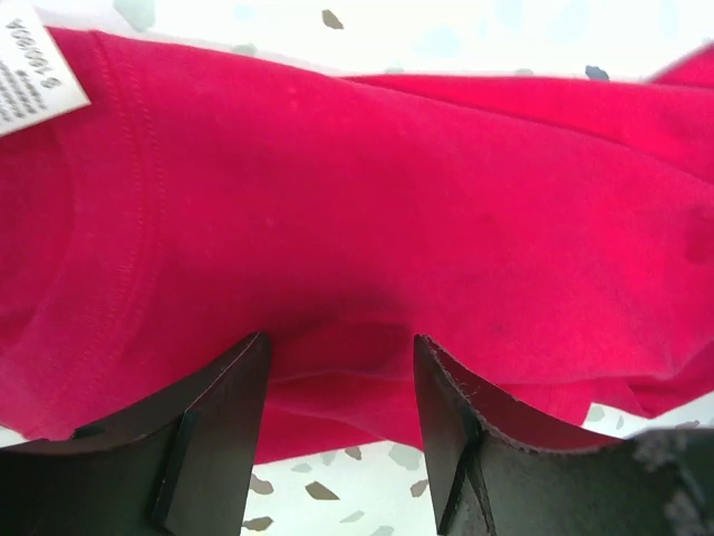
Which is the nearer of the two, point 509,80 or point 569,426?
point 569,426

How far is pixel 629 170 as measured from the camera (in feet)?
0.608

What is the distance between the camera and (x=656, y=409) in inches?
9.35

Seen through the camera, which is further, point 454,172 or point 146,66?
point 454,172

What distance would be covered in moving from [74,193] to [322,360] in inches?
3.83

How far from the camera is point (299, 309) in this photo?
156 mm

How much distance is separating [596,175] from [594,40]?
0.059 metres

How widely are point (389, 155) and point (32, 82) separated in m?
0.097

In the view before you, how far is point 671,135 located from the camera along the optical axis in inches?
7.60

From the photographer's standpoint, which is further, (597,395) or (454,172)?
(597,395)

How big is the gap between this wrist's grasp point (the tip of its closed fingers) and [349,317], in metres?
0.017

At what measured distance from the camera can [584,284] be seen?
0.613 ft

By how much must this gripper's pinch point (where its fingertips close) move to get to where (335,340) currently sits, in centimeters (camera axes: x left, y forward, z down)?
(0.3, 1.5, 0.1)

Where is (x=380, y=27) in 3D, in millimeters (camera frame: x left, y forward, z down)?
(-6, 159, -90)

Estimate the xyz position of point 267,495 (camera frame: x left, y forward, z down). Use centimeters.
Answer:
(4.4, 19.4, 10.0)

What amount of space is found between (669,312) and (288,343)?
189 millimetres

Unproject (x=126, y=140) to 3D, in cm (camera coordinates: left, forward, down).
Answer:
(6.8, 12.3, -3.8)

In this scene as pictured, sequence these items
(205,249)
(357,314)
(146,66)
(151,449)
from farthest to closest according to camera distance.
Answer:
(357,314), (205,249), (146,66), (151,449)

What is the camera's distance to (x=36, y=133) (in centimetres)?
12.0

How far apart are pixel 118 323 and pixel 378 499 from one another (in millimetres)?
148

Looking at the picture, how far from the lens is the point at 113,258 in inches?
5.32

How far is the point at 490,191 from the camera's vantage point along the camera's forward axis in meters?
0.161

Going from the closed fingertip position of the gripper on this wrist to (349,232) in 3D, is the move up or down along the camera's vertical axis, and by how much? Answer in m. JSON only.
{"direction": "up", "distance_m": 0.038}

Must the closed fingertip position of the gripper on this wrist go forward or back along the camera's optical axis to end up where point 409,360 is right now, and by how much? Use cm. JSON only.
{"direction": "forward", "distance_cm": 2.6}

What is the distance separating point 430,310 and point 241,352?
0.252ft

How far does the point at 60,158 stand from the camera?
0.124 meters

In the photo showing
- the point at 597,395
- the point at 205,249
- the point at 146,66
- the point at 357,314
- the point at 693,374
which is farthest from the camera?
the point at 693,374
